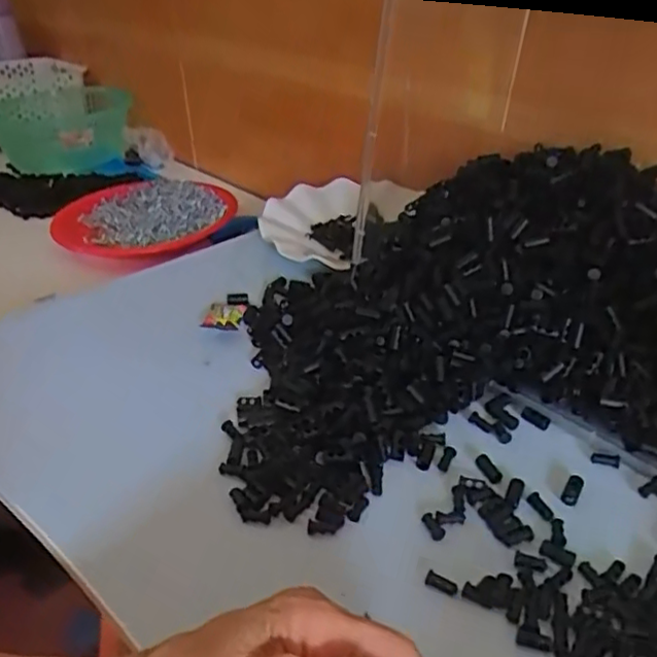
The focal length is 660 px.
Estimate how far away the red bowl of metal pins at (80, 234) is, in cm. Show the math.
Endpoints: (50, 222), (236, 213)
Real size ~ 24.7 cm
Size in pixels = sqrt((236 - 50)**2 + (222 - 213)**2) = 186 px
Distance from the camera = focal length * real size / size in pixels = 660 * 24.7 / 186 = 87.6 cm
